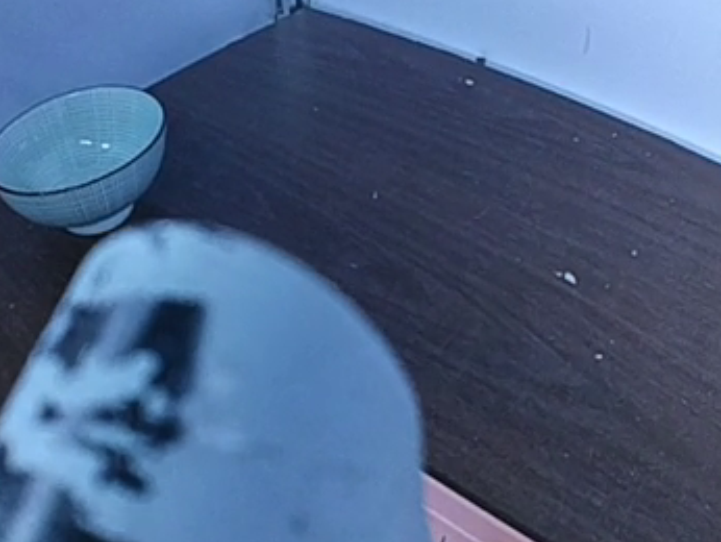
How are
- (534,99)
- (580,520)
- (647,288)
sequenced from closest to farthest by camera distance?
(580,520) < (647,288) < (534,99)

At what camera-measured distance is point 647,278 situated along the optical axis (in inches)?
14.71

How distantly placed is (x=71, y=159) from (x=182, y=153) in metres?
0.08

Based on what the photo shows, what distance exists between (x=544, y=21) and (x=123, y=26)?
34.6 cm

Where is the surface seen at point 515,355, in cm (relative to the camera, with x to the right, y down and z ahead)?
(7.5, 4.1, 33.7)

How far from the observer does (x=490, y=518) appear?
0.26m

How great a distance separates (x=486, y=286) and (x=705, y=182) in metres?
0.19

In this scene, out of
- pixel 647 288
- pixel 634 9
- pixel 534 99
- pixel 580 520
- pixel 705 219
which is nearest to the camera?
pixel 580 520

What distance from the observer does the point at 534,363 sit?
33.3 cm

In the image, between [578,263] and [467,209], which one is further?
[467,209]

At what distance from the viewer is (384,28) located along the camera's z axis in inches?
24.91

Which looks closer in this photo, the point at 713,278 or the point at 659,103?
the point at 713,278

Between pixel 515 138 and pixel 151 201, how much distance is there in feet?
0.80

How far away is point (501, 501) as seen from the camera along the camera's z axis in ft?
0.92

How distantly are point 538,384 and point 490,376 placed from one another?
0.92 inches

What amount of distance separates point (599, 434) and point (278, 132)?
297mm

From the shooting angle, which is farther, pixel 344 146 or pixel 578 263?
pixel 344 146

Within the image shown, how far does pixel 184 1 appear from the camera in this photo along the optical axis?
589 mm

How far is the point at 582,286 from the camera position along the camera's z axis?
37.0 centimetres

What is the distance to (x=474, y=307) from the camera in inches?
14.22

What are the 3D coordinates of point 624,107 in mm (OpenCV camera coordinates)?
(206, -128, 518)

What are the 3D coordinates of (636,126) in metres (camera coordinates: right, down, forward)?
(0.201, -0.106, 0.484)

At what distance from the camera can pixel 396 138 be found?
1.547 feet
